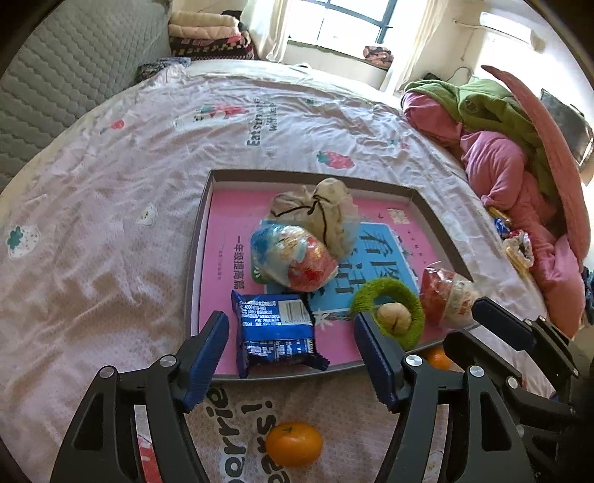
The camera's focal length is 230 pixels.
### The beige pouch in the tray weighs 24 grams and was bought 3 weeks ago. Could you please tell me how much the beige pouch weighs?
24 grams

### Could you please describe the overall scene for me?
A shallow tray with a pink and blue base sits on a bed with a pale patterned sheet, holding wrapped items, a pouch and a fuzzy green ring. Black gripper fingers with blue tips reach in from the bottom of the view, and there is orange fruit on the bed nearby. Folded bedding, a bright window and a heap of pink and green bedding can be seen further back.

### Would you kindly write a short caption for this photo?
Robotic grippers reach towards a tray of assorted small items on a bed.

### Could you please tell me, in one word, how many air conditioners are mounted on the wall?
One

### how far away is the surface at (x=183, y=159) from the camera in this shot
Round it. Tell me briefly.
It's about 29 cm away.

### Given the blue snack packet located at (x=277, y=333) and the beige drawstring pouch located at (x=321, y=216), return the one farther from the camera. Tell me briefly.
The beige drawstring pouch, it's more distant.

### Is the blue-and-red wrapped snack located at (x=293, y=256) in excess of 11 cm from the lens? (yes/no)
yes

### Say the depth of the shallow tray located at (x=195, y=268). Round it. Tell me briefly.
I'd estimate 18 cm.

